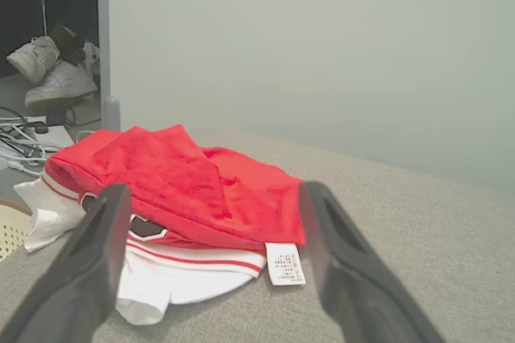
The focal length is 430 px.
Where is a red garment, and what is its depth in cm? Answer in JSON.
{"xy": [219, 198], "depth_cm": 30.8}
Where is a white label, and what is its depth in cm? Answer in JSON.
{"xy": [284, 264], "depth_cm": 30.2}
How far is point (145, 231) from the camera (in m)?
0.300
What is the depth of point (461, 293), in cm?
30.8
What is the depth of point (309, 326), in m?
0.275
